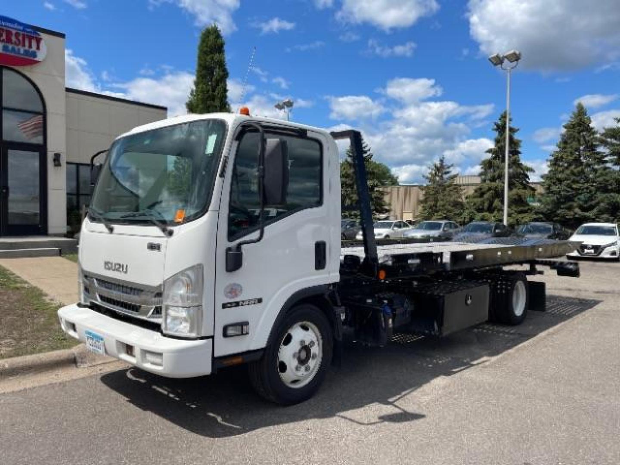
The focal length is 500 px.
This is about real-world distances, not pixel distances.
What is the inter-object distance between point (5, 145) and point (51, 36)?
3.83m

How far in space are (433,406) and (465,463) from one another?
3.44ft

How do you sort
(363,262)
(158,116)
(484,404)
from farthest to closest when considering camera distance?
1. (158,116)
2. (363,262)
3. (484,404)

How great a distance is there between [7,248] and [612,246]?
20.6 m

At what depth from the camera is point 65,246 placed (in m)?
14.6

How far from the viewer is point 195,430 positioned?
13.1 ft

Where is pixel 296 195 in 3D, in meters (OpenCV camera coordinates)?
(-0.12, -0.32, 4.41)

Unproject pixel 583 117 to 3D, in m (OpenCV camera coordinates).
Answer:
(18.80, -7.90, 34.53)

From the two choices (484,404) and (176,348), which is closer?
(176,348)

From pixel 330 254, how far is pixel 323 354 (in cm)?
93

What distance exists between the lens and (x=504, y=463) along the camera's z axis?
351 cm

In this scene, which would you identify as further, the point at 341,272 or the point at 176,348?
the point at 341,272

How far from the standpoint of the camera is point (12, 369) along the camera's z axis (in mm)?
5102

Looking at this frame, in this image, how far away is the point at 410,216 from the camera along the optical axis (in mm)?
57312

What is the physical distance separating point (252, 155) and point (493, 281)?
5308 mm

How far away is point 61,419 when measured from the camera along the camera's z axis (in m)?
4.12

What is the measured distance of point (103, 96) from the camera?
734 inches

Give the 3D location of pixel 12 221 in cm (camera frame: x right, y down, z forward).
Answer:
(-906, -35, 1529)

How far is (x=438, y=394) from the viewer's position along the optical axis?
487cm

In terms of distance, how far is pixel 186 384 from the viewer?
196 inches

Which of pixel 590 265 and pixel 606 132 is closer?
pixel 590 265

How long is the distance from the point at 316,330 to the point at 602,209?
31414mm

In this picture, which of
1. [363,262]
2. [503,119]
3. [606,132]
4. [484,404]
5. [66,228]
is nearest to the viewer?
[484,404]
